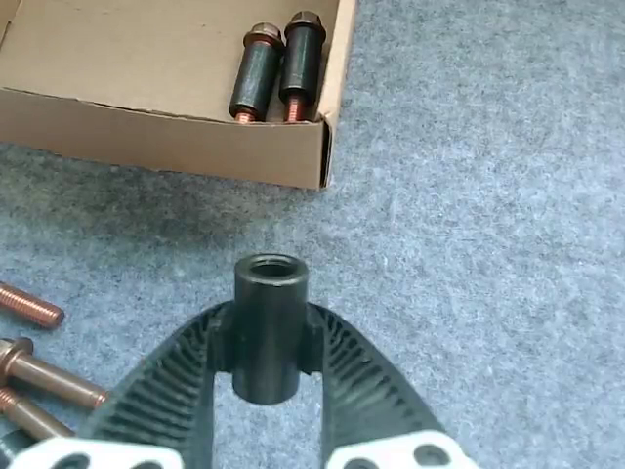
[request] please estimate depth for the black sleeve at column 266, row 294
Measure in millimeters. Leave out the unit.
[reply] 109
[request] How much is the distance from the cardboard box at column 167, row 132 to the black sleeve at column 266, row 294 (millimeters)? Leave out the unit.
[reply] 93
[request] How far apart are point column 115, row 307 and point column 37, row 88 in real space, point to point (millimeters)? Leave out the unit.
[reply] 126
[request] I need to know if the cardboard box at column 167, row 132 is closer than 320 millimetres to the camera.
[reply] yes
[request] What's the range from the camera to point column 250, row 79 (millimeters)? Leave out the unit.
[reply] 201
